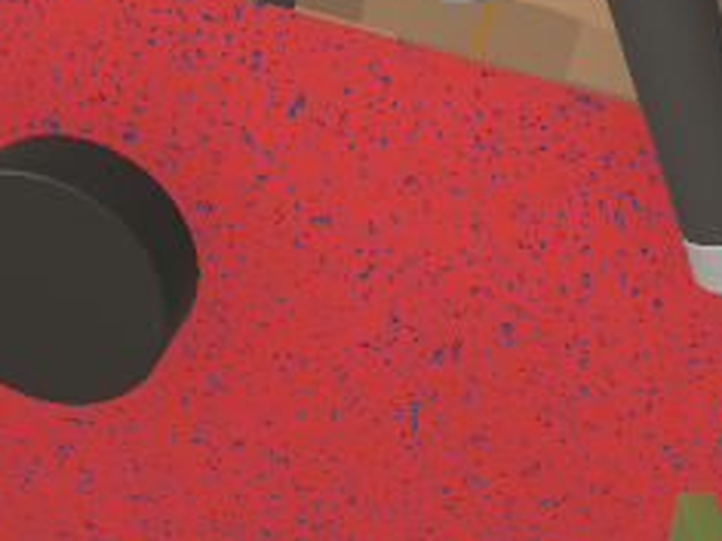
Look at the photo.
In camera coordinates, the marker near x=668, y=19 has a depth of 17 centimeters.
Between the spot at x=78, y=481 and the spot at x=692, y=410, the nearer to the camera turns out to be the spot at x=692, y=410.
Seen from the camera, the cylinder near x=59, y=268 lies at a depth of 22 centimeters.
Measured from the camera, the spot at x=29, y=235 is 22 centimeters away.
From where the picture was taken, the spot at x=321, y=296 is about 24 centimeters away.
